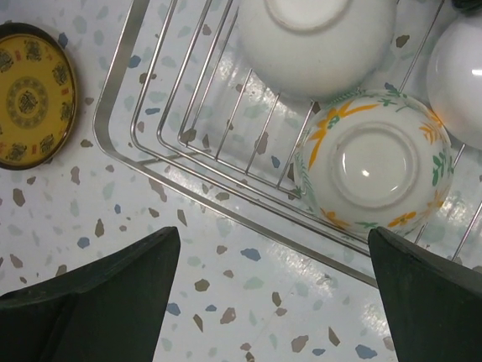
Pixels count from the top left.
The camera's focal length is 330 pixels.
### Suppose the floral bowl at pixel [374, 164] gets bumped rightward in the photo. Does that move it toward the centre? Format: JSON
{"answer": "no"}

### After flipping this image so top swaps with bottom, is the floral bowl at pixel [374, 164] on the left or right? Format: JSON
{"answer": "right"}

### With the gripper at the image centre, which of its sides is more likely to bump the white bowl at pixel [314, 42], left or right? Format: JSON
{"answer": "right"}

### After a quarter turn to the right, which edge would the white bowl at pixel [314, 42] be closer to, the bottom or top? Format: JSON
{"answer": "bottom"}

